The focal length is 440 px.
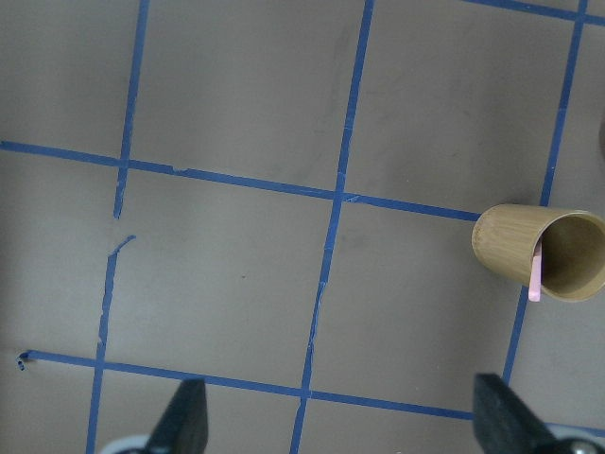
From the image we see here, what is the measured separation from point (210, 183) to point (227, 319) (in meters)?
0.159

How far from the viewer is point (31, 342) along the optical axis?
0.512m

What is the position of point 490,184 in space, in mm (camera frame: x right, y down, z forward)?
(209, -45, 501)

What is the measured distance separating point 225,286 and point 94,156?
208mm

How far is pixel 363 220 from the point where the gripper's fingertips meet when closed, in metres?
0.353

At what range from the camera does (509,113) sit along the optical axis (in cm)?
49.2

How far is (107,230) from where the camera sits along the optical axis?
1.638 ft

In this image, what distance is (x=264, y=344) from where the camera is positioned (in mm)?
516

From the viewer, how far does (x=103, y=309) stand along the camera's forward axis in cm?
50.9

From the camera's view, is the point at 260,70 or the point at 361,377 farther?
the point at 361,377

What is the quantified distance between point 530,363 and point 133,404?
0.479m

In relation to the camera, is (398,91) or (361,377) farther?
(361,377)

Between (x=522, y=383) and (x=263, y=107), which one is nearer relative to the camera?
(x=263, y=107)

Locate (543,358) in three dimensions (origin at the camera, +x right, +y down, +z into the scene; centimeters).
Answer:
(28.3, 16.2, 52.4)

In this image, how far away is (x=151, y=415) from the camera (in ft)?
1.718

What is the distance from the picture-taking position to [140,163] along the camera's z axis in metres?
0.492

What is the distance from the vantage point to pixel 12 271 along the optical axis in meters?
0.503

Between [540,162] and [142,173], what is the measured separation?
453 mm

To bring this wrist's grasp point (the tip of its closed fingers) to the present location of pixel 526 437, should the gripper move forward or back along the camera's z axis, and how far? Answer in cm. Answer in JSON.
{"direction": "back", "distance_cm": 4.8}

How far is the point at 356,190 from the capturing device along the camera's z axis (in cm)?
49.9

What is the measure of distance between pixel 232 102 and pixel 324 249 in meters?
0.195

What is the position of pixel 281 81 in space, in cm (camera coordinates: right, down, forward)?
(-3.0, -15.8, 48.5)

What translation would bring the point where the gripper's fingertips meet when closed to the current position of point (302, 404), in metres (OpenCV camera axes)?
(-0.017, 0.156, 0.365)

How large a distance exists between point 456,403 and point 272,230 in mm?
305

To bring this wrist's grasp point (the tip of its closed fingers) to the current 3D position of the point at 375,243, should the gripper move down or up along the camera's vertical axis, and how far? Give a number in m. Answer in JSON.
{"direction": "up", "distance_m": 0.038}
